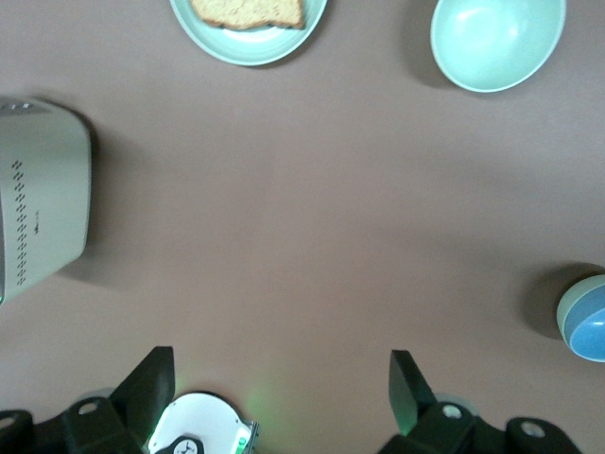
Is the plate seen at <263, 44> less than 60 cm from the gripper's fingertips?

yes

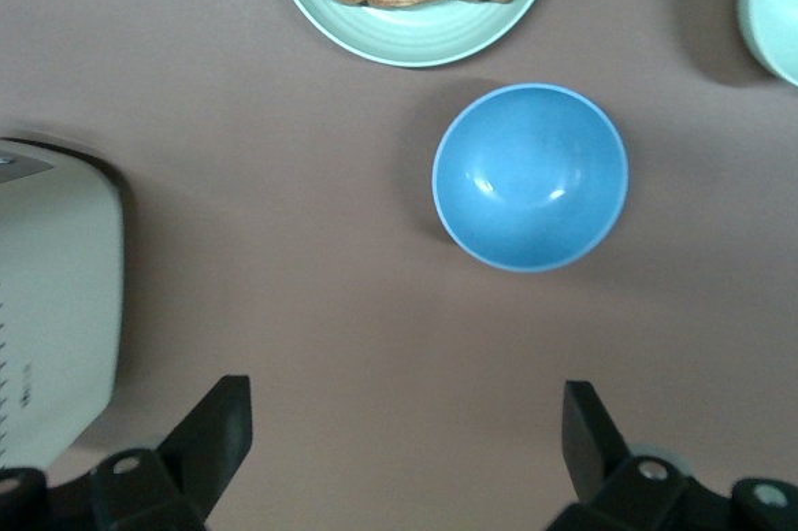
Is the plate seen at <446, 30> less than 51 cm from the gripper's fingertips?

yes

